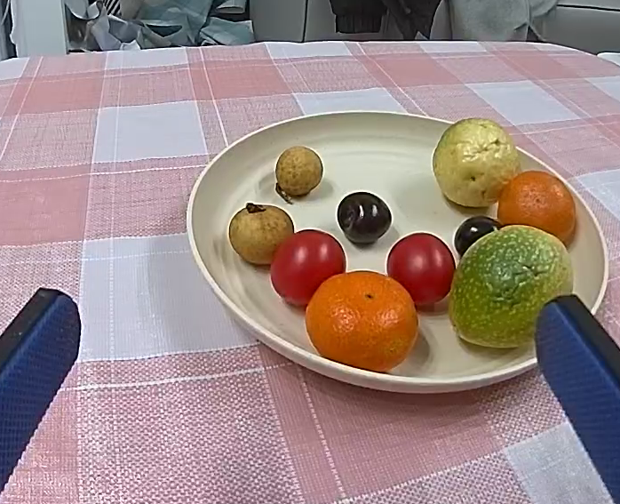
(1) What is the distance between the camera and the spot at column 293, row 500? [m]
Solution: 0.169
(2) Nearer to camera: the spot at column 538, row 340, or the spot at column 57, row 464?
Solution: spot at column 538, row 340
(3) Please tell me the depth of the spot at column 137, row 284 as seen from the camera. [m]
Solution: 0.238
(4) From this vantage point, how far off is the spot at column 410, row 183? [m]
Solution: 0.305
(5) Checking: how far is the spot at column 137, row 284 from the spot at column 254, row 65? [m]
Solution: 0.263
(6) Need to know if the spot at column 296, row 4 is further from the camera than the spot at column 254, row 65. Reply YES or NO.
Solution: YES.
